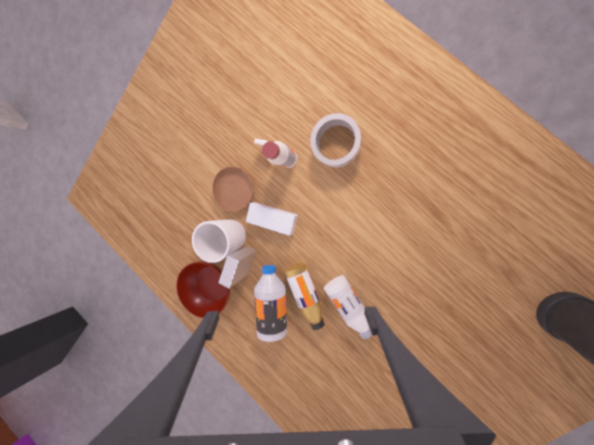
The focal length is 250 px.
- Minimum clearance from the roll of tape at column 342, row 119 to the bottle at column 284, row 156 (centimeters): 4.1
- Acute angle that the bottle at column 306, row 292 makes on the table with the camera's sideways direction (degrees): 67
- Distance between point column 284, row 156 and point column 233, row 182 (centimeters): 17.9
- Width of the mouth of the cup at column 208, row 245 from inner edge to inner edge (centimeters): 8.1
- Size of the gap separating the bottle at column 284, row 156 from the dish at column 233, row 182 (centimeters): 7.3
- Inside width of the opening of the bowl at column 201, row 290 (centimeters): 13.7
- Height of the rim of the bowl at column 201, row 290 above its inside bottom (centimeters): 4.4
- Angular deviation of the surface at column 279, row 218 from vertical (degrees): 89
